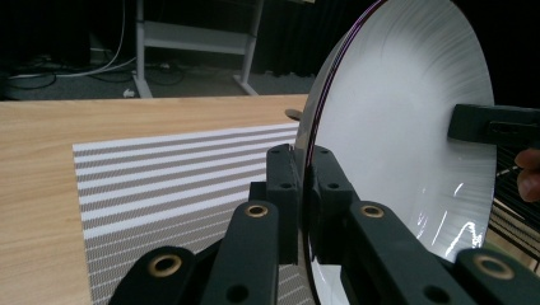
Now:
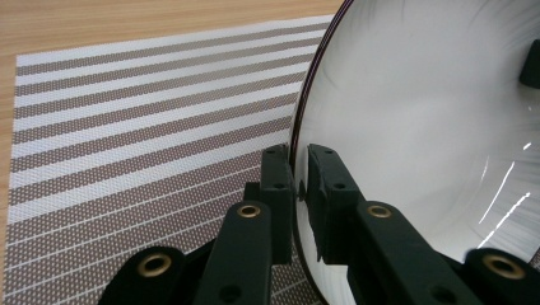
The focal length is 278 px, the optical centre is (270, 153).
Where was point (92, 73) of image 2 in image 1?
[122, 156]
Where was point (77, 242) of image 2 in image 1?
[126, 249]
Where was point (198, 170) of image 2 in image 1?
[193, 213]
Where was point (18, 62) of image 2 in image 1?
[74, 148]
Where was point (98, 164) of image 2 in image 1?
[133, 208]
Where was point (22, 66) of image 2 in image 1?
[76, 151]
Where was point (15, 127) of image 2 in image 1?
[79, 187]
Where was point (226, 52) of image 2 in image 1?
[205, 146]
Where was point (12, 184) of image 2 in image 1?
[82, 218]
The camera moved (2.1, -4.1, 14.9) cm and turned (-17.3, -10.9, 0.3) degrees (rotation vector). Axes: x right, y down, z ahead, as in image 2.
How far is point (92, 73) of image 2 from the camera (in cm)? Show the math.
Same point in image 1: (122, 156)
Lens distortion: small
Corrected for the turn = (122, 156) rotated by (17.3, 10.9, -0.3) degrees = (180, 73)
Disparity in x = 180 - 92 = 88 px
Pixels from centre = 180 - 270 = -90 px
Depth = (focal length * move right - pixels from centre * move ahead) / disparity = (278 * 2.1 - (-90) * 14.9) / 88 = (583.8 - (-1341)) / 88 = 1924.8 / 88 = 21.9 cm
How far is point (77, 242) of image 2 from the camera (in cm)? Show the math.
Same point in image 1: (126, 249)
Lens distortion: small
Corrected for the turn = (126, 249) rotated by (17.3, 10.9, -0.3) degrees = (194, 158)
Disparity in x = 194 - 77 = 117 px
Pixels from centre = 194 - 270 = -76 px
Depth = (focal length * move right - pixels from centre * move ahead) / disparity = (278 * 2.1 - (-76) * 14.9) / 117 = (583.8 - (-1132.4)) / 117 = 1716.2 / 117 = 14.7 cm
